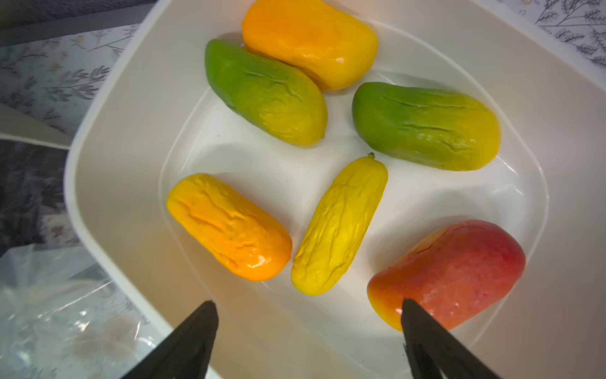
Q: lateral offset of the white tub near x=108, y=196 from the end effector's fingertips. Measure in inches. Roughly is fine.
left: 6in
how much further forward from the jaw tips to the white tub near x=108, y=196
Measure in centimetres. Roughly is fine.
9cm
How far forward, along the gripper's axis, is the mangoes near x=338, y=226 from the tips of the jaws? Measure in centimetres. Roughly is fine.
8cm
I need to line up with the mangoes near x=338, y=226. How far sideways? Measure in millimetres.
right: 24mm
